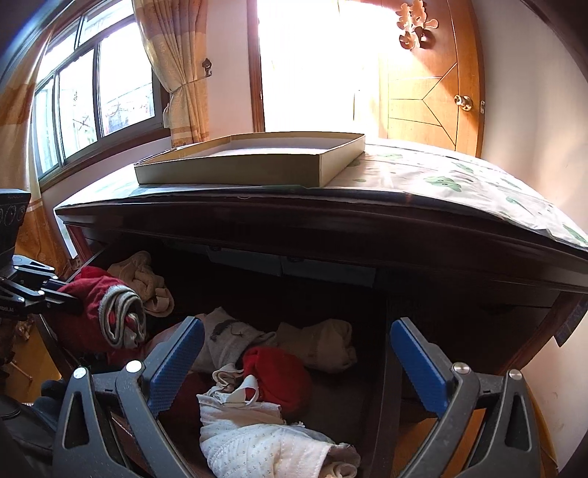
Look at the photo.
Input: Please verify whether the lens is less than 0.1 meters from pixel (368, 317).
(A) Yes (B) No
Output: (B)
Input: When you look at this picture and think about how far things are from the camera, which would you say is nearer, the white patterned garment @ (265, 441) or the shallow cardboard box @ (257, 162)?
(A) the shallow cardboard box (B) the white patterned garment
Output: (B)
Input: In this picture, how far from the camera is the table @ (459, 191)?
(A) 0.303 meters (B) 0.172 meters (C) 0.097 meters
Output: (B)
